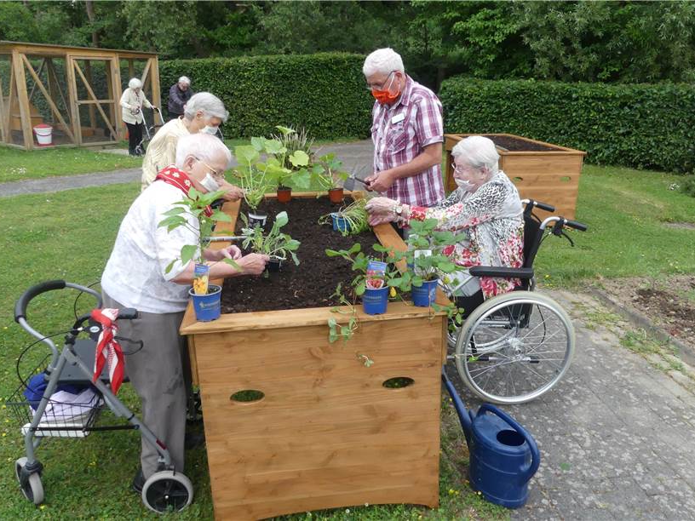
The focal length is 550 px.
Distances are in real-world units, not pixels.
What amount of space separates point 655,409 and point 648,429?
0.25m

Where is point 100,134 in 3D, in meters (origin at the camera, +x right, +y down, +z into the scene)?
(-6.61, -3.37, 14.87)

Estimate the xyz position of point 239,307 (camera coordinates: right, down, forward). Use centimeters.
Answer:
(-43, 19, 220)

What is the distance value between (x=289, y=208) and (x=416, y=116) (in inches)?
45.6

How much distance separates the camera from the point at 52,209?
739 centimetres

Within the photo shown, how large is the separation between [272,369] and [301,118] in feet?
47.2

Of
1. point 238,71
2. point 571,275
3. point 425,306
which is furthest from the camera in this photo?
point 238,71

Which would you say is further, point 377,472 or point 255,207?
point 255,207

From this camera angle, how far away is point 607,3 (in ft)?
42.3

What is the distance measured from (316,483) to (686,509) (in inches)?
64.0

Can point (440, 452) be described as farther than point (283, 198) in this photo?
No

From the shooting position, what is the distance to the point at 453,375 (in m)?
3.56

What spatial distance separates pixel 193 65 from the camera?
15828 millimetres

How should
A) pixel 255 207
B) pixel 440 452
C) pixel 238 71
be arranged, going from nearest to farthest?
pixel 440 452 < pixel 255 207 < pixel 238 71

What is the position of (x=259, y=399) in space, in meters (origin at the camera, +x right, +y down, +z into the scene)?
(-0.34, 0.54, 2.15)

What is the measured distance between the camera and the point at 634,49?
13227 mm

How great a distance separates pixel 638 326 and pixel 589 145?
8.57 meters

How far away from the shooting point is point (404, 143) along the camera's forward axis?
3.41 meters

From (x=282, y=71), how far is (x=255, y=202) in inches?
500

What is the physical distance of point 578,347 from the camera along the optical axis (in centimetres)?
388

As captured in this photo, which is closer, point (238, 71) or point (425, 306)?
point (425, 306)

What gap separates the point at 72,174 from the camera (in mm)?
9883

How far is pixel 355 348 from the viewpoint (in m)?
2.11
